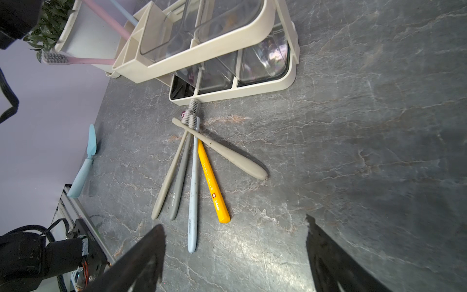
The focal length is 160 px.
**Is 21cm more than the distance from the fingertips to the crossing beige toothbrush seen at (244,163)? Yes or no?**
Yes

